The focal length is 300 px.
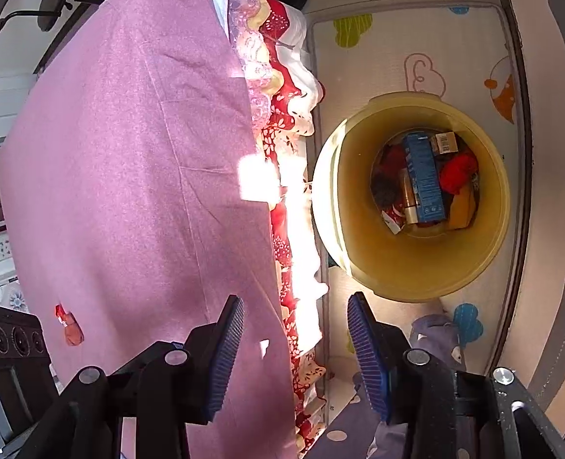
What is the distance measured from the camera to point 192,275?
33.1cm

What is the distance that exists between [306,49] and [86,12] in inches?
62.84

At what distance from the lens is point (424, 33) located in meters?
0.485

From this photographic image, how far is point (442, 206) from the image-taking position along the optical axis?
1.643ft

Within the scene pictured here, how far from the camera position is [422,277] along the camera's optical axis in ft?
1.367

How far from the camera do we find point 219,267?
0.362m

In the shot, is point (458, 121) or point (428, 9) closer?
point (458, 121)

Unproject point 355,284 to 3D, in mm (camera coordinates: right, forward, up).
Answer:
(181, 720, -138)

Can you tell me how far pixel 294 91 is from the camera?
458mm

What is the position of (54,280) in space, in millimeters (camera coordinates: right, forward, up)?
(-576, 582, -130)

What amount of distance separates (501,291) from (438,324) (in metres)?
0.168

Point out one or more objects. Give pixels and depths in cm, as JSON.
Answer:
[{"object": "blue box", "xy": [423, 178], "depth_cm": 50.8}, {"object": "red cloth", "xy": [460, 170], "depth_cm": 44.3}, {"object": "dark sock", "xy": [387, 190], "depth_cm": 59.5}, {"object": "pink bedspread", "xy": [134, 173], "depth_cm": 27.1}, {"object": "yellow round bin", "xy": [496, 241], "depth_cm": 30.4}, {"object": "small red scrap", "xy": [69, 328], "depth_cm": 52.7}]

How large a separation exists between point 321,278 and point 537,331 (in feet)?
1.645

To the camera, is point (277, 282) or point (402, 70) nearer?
point (277, 282)

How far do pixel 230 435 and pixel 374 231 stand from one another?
44.9 cm

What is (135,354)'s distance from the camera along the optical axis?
356mm

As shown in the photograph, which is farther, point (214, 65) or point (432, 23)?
point (432, 23)

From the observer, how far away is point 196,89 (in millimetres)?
310
